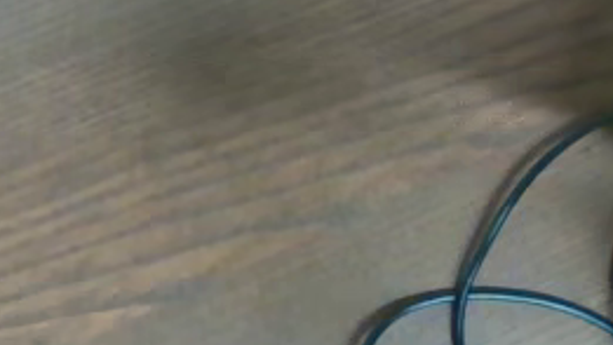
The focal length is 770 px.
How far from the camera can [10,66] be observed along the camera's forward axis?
40.0cm

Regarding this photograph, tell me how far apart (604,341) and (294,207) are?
150mm

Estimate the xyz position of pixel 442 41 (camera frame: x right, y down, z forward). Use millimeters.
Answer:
(68, -66, 379)

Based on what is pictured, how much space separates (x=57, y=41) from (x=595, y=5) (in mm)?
279

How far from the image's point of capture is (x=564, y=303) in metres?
0.343

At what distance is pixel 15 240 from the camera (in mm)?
377

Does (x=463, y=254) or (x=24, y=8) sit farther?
(x=24, y=8)

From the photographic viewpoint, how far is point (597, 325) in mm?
341

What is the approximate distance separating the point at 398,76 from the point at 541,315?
0.426 feet

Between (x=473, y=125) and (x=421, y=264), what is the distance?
0.071 m

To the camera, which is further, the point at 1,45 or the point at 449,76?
the point at 1,45

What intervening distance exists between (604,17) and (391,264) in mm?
163

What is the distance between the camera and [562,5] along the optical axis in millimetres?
377

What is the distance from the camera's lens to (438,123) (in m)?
0.370

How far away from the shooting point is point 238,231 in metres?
0.367

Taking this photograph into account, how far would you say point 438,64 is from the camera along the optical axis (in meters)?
0.377

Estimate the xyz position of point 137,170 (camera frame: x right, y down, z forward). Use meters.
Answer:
(-0.084, -0.002, 0.380)

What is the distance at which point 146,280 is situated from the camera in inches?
14.42

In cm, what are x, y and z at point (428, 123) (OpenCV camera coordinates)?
(5.9, -2.4, 37.0)

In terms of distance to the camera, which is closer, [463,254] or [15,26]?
[463,254]

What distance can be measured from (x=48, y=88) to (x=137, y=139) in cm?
5.8
